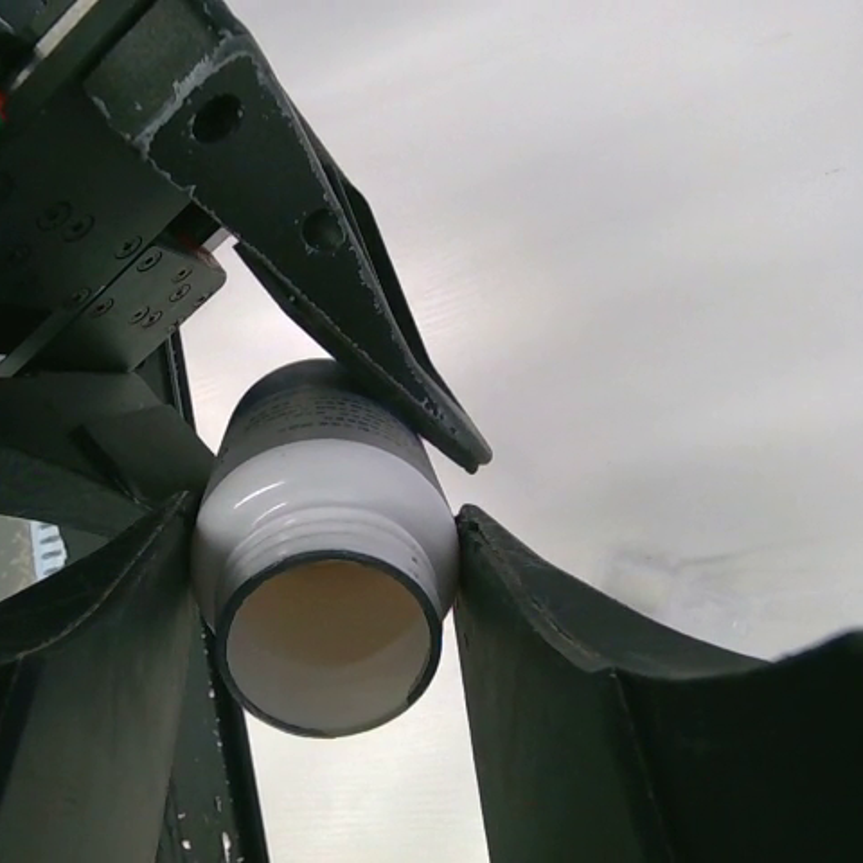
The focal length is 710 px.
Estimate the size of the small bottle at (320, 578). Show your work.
Physical size ≈ 6.6 cm
Endpoints: (283, 728), (366, 397)
Size in pixels = √((366 - 283)² + (728 - 397)²) = 341 px
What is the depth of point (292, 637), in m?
0.114
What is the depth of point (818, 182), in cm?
37.6
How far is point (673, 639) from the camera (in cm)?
7.8
